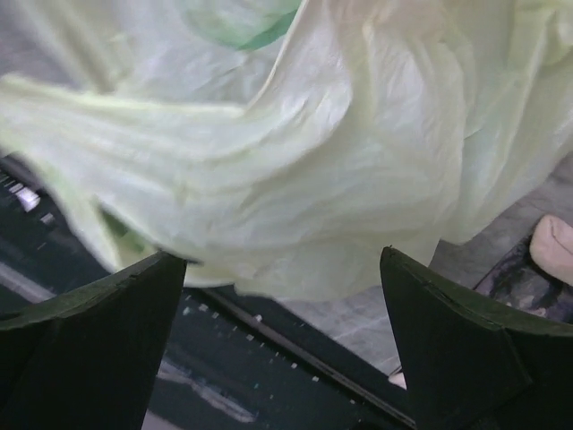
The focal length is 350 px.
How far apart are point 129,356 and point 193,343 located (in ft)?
0.572

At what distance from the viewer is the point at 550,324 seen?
0.235ft

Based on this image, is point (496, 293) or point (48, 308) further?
point (496, 293)

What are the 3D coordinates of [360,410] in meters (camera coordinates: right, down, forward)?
(0.054, 0.159, 0.280)

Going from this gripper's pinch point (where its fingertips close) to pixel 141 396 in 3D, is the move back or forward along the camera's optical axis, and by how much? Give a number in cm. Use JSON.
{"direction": "back", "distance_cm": 3.9}

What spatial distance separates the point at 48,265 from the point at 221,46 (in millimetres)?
194

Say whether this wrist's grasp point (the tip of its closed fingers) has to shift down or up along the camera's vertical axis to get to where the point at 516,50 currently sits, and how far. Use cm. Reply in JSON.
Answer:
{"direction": "up", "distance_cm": 10.1}

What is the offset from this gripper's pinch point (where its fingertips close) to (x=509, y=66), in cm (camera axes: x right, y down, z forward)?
(11.6, -9.3, 2.8)

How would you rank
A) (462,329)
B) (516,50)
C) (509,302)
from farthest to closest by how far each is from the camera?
(509,302) → (516,50) → (462,329)

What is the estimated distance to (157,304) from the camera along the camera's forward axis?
121 mm

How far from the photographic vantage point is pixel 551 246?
21.6 centimetres

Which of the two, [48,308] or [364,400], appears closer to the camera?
[48,308]

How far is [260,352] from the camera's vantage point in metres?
0.265

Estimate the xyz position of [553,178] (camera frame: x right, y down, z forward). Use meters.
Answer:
(0.157, -0.021, 0.210)

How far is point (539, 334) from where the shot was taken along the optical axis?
0.056m

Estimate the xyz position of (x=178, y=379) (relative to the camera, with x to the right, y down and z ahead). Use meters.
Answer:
(-0.090, 0.131, 0.275)

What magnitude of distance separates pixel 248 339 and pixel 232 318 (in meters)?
0.021

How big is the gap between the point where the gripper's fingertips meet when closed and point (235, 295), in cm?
11.5

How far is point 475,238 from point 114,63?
0.244m

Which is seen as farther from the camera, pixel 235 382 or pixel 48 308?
pixel 235 382

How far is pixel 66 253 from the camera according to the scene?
9.60 inches

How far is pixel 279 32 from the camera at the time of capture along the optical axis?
18.1 cm

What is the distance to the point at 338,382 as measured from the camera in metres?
0.273

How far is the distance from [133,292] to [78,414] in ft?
0.109

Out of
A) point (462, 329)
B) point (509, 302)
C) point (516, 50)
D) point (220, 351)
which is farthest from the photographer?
point (220, 351)

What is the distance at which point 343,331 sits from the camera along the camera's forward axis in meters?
0.256

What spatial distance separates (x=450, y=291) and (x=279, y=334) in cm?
18.6
